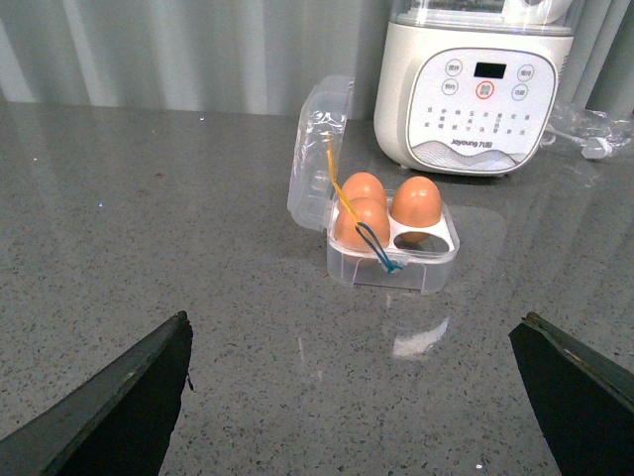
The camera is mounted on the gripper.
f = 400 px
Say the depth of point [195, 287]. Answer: ~11.9 in
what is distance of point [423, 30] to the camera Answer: ~16.3 in
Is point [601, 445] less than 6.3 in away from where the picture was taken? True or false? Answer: true
